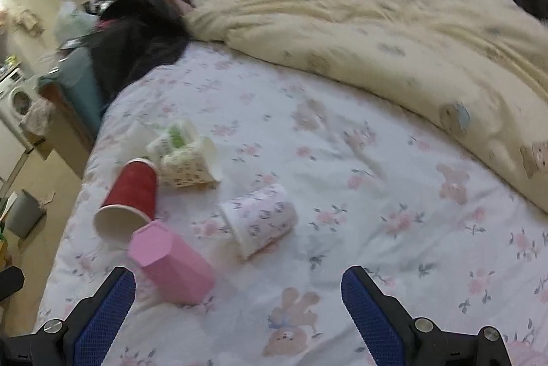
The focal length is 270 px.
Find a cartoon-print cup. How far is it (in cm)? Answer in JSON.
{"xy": [257, 218], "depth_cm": 28.0}
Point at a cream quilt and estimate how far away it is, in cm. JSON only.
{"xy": [445, 47], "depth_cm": 36.6}
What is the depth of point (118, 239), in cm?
36.1
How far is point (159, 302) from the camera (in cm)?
30.6
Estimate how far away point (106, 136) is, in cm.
57.2
